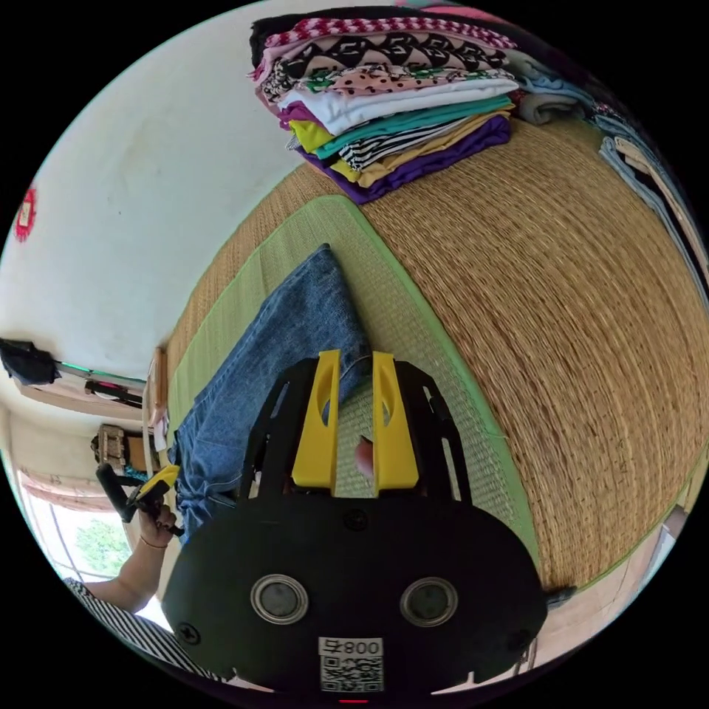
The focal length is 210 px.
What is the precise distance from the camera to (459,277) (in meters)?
0.203

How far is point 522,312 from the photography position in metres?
0.163

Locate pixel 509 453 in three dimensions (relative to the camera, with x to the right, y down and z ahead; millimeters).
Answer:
(143, 85, 149)

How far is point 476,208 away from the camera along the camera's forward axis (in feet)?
0.651

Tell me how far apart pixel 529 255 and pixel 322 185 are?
1.504ft

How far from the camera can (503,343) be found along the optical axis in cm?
17.1

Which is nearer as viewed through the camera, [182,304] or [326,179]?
[326,179]

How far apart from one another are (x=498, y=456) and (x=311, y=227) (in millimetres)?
467

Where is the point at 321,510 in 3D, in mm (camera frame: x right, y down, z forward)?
(-9, 40, 46)

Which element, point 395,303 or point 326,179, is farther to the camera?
point 326,179

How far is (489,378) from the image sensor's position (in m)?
0.173

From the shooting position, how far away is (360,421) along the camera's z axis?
0.768 feet

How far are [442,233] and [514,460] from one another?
27.0 centimetres

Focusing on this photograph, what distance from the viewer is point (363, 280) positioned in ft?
0.877

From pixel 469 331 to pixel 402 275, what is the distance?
10.7 cm

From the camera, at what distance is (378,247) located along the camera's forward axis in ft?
0.869

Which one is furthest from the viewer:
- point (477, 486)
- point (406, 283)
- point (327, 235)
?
point (327, 235)

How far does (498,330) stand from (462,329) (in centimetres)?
3.7

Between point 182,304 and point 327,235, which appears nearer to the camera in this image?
point 327,235

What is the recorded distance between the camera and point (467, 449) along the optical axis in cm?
17.1

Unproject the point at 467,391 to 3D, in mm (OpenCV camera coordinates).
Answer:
(108, 28, 182)

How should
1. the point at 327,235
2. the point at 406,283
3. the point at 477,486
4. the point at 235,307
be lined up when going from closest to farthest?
the point at 477,486 < the point at 406,283 < the point at 327,235 < the point at 235,307

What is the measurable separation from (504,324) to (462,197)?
195 millimetres
